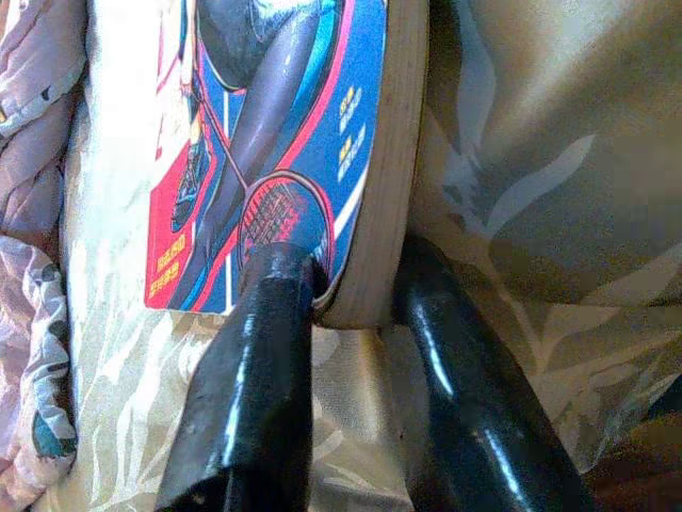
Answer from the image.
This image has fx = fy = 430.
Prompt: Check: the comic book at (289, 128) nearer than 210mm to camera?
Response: yes

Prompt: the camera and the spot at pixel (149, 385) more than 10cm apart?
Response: yes

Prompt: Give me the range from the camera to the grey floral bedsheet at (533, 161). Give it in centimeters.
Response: The camera is 7.9cm from the grey floral bedsheet at (533, 161).

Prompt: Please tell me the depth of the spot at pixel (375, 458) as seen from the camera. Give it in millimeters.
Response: The depth is 101mm.

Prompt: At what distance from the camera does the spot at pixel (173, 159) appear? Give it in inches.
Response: Depth: 7.5in.

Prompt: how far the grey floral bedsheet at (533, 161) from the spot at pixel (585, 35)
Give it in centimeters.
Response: Around 2.2cm, point to point.

